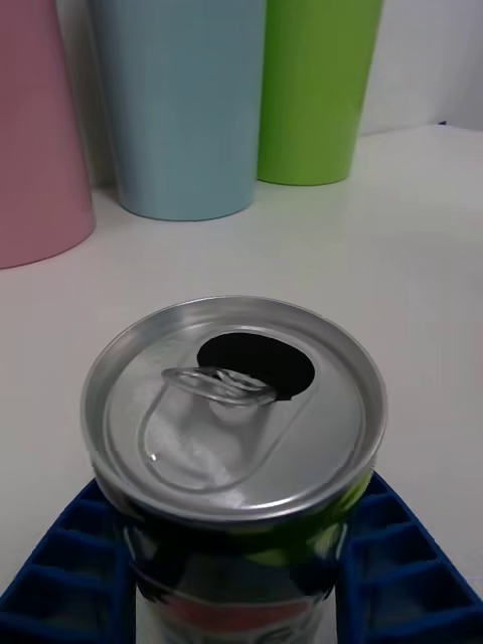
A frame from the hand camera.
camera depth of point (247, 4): 30.3 cm
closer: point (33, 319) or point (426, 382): Point (426, 382)
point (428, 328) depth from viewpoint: 25.0 cm
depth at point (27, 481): 16.3 cm
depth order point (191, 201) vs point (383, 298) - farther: Point (191, 201)
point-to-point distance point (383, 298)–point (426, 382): 8.3 cm
